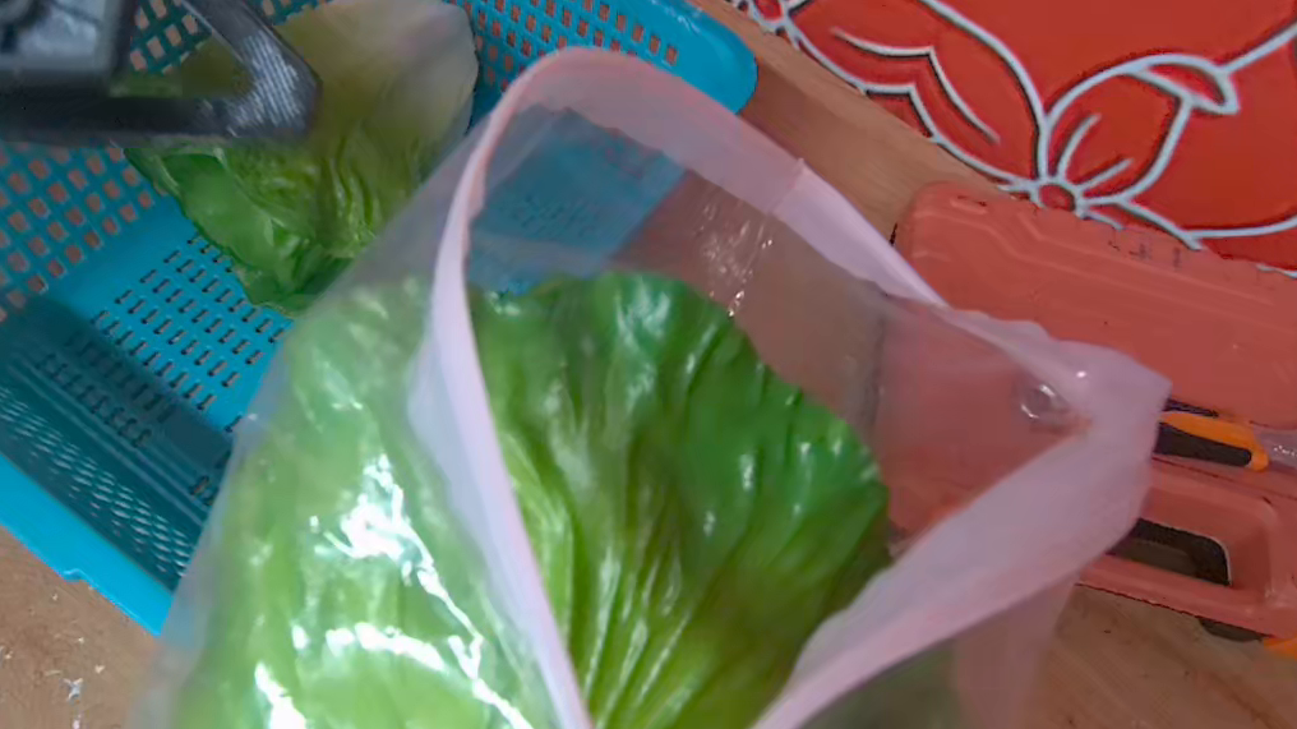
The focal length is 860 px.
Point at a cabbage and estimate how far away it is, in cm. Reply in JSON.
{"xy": [294, 206], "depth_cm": 37.9}
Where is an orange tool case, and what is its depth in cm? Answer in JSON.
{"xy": [1247, 547], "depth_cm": 41.8}
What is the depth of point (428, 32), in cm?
43.7
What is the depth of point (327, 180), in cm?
38.9
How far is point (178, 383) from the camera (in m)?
0.42
